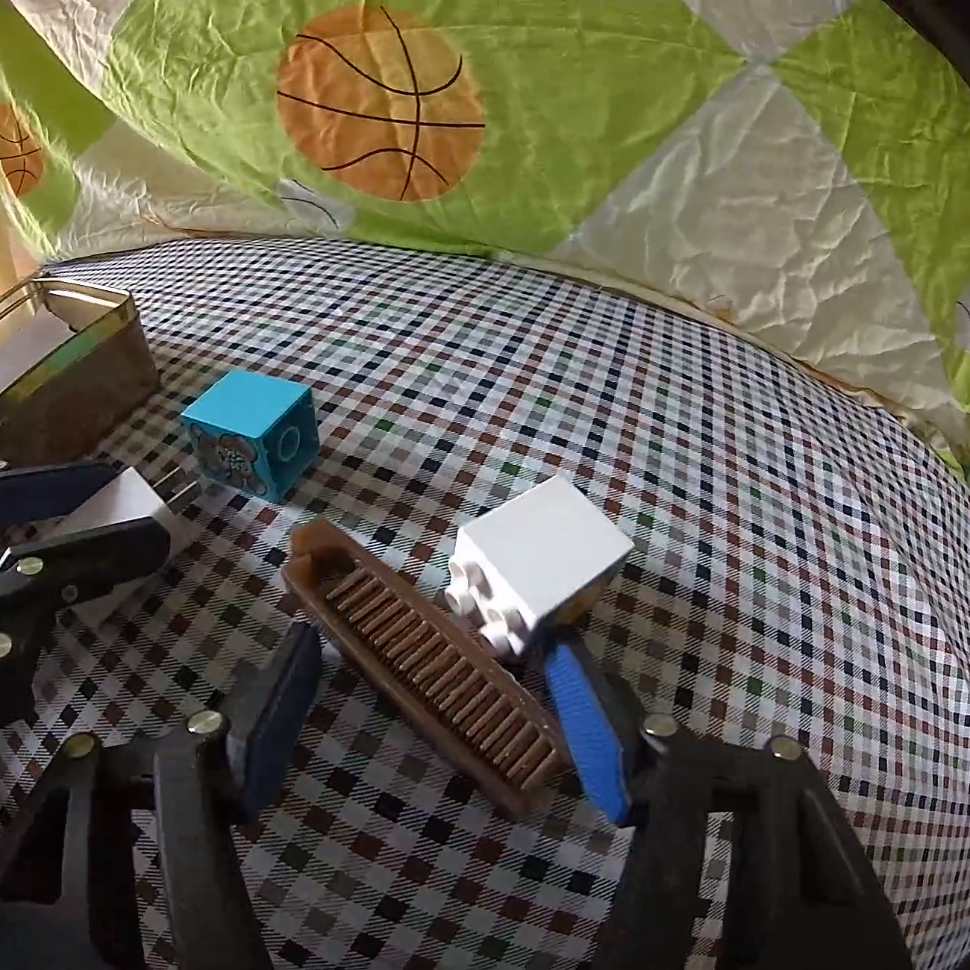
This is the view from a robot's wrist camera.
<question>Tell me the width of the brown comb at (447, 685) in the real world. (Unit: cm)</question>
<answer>2.5cm.</answer>
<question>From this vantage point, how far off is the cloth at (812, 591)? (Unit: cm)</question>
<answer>13.9cm.</answer>
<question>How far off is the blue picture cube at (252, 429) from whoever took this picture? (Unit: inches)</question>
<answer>5.4in.</answer>
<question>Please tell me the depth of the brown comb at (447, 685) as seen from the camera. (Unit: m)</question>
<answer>0.106m.</answer>
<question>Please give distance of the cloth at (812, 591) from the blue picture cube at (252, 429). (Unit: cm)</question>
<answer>22.2cm.</answer>
